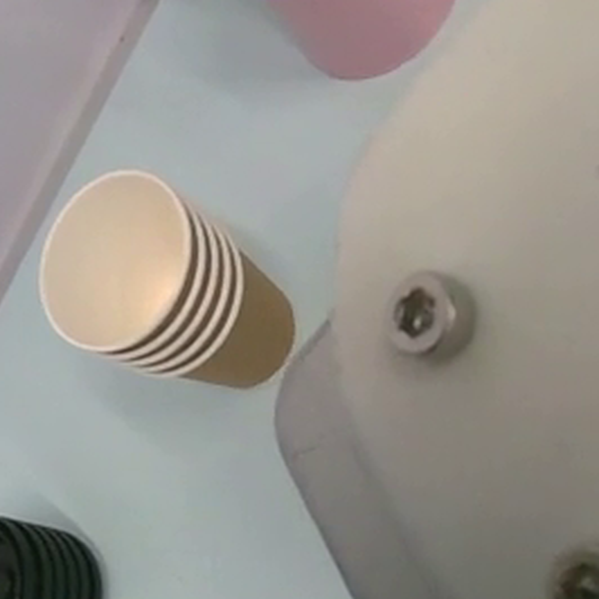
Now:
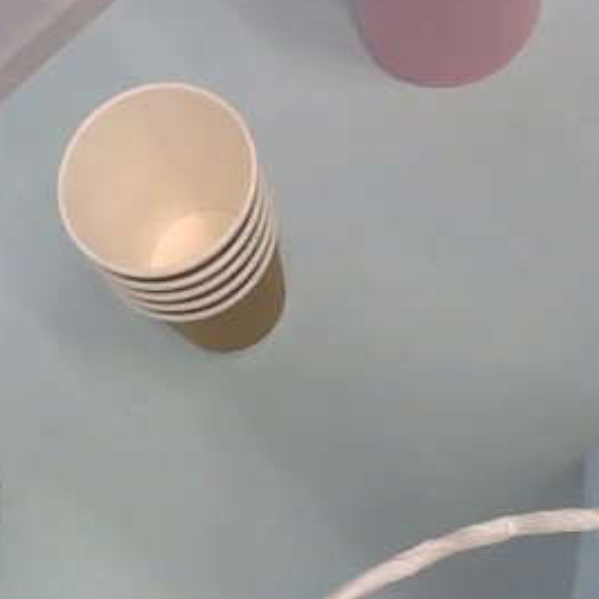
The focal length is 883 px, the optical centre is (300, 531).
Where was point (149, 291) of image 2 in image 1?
[139, 357]
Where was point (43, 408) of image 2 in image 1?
[124, 481]
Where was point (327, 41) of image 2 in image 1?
[274, 70]
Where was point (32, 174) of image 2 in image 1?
hidden
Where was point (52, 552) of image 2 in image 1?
out of view
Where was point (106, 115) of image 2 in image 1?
[62, 223]
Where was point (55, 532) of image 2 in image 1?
[158, 586]
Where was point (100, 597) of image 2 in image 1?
out of view
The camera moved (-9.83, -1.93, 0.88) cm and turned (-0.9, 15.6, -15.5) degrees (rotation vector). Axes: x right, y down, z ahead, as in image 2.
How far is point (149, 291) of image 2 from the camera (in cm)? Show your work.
In image 1: (139, 357)
Lens distortion: small
Corrected for the turn = (139, 357) rotated by (0.9, -15.6, 15.5) degrees = (-65, 253)
Disparity in x = -65 − 149 = -214 px
Pixels from centre = -65 − 300 = -365 px
Depth = (focal length × move right − pixels from centre × move ahead) / disparity = (883 × (-9.83) − (-365) × 0.88) / (-214) = (-8679.89 − (-321.2)) / (-214) = -8358.69 / (-214) = 39.1 cm
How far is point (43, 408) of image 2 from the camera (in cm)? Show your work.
In image 1: (124, 481)
Lens distortion: small
Corrected for the turn = (124, 481) rotated by (0.9, -15.6, 15.5) degrees = (-120, 377)
Disparity in x = -120 − 43 = -163 px
Pixels from centre = -120 − 300 = -420 px
Depth = (focal length × move right − pixels from centre × move ahead) / disparity = (883 × (-9.83) − (-420) × 0.88) / (-163) = (-8679.89 − (-369.6)) / (-163) = -8310.29 / (-163) = 51.0 cm
